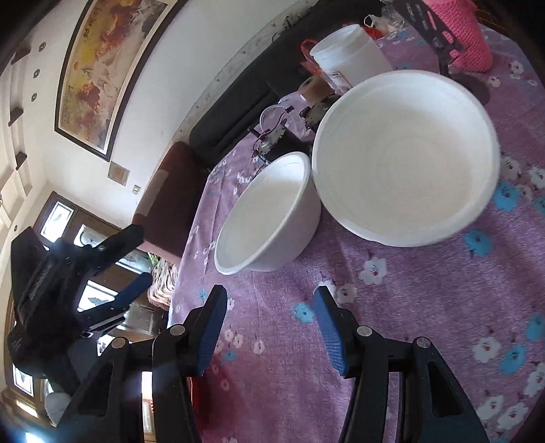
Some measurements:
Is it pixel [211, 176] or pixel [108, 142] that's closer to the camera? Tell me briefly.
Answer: Of pixel [211, 176] and pixel [108, 142], nearest the camera position is pixel [211, 176].
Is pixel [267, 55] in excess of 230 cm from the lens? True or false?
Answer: False
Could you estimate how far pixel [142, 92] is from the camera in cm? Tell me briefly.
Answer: From where the picture was taken, pixel [142, 92] is about 122 cm away.
